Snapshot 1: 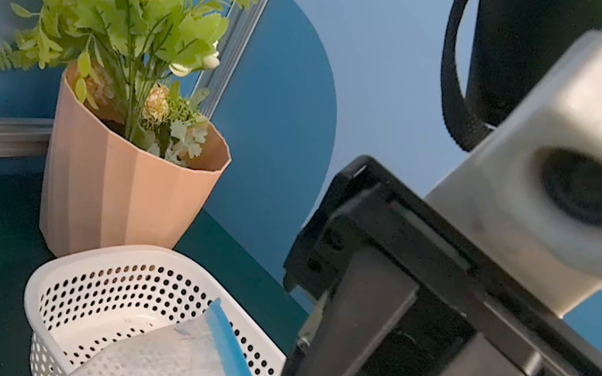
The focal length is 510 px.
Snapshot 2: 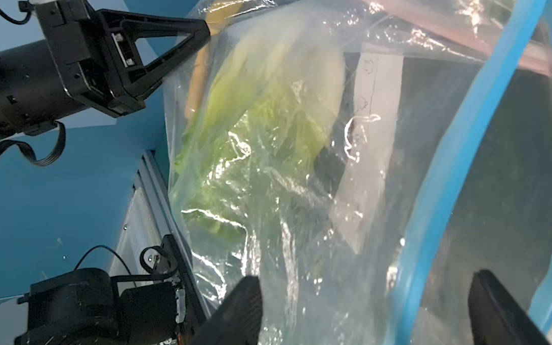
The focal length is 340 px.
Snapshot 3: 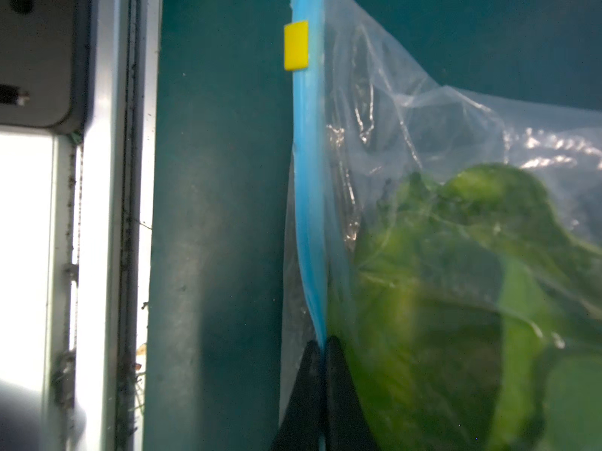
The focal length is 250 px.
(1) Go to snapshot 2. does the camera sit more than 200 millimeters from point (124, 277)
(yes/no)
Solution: yes
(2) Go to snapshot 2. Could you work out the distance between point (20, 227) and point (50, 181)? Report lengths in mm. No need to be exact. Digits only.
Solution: 92
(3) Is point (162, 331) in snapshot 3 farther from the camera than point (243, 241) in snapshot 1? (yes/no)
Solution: no
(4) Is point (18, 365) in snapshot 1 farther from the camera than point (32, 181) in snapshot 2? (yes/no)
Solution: no
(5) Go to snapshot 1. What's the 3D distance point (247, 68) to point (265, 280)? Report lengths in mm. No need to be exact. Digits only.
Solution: 310
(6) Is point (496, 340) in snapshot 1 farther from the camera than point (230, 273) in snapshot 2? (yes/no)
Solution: no
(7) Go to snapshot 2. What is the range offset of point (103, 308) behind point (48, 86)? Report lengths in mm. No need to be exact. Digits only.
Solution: 169
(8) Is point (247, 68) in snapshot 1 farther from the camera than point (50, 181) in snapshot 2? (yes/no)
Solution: yes
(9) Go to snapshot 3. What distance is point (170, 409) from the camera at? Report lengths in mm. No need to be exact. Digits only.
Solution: 119
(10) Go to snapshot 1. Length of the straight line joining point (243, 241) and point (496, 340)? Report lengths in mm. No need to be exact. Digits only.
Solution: 754
